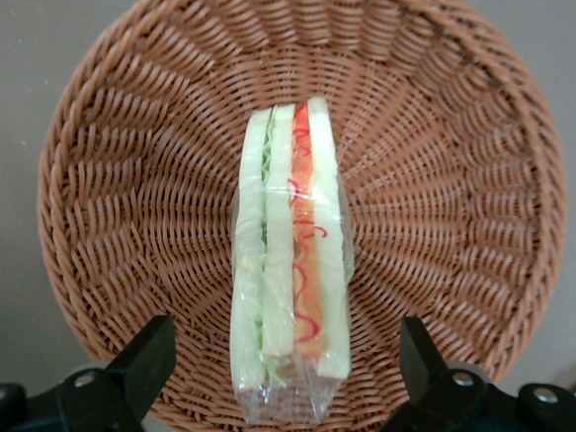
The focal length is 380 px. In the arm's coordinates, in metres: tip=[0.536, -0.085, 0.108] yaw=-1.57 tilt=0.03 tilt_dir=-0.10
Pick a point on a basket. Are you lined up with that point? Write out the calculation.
Basket: at (464, 136)
Where the gripper would land: (290, 322)
Gap right in the image ≈ 0.104 m
Gap up in the image ≈ 0.079 m
Image right, in the arm's axes = (cos(yaw), sin(yaw)) = (cos(-1.57), sin(-1.57)) = (0.001, -1.000)
Image up, in the arm's axes = (-sin(yaw), cos(yaw)) = (1.000, 0.001)
Move = gap right × image right + gap up × image up = 0.104 × (0.001, -1.000) + 0.079 × (1.000, 0.001) = (0.079, -0.104) m
Goal = tip + move = (0.536, -0.085) + (0.079, -0.104) = (0.615, -0.189) m
Length of the move = √(0.079² + (-0.104)²) = 0.131 m
Lined up (within 0.02 m)? 0.131 ≥ 0.02, so no
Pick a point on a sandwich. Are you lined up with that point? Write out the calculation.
Sandwich: at (292, 255)
Where the gripper would land: (290, 322)
Gap right in the image ≈ 0.002 m
Gap up in the image ≈ 0.029 m
Image right, in the arm's axes = (cos(yaw), sin(yaw)) = (cos(-1.57), sin(-1.57)) = (0.001, -1.000)
Image up, in the arm's axes = (-sin(yaw), cos(yaw)) = (1.000, 0.001)
Move = gap right × image right + gap up × image up = 0.002 × (0.001, -1.000) + 0.029 × (1.000, 0.001) = (0.029, -0.002) m
Goal = tip + move = (0.536, -0.085) + (0.029, -0.002) = (0.565, -0.087) m
Length of the move = √(0.029² + (-0.002)²) = 0.029 m
Lined up (within 0.02 m)? 0.029 ≥ 0.02, so no
